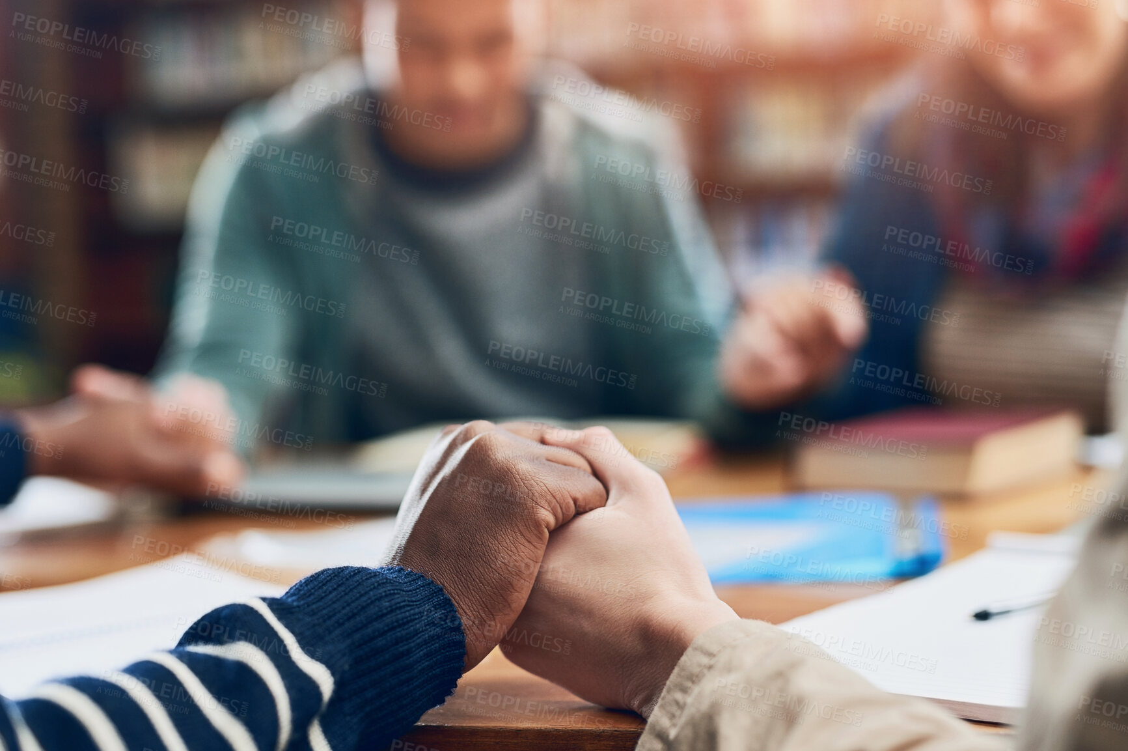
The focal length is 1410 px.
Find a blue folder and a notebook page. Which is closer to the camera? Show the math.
Blue folder: at (815, 537), depth ≈ 106.2 cm
Notebook page: at (946, 632), depth ≈ 82.6 cm
Comparison: 82.6 < 106.2
Closer: notebook page
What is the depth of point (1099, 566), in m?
0.575
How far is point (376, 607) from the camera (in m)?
0.747
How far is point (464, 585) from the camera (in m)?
0.791
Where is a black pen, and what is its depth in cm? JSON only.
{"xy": [1011, 606], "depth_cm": 85.5}
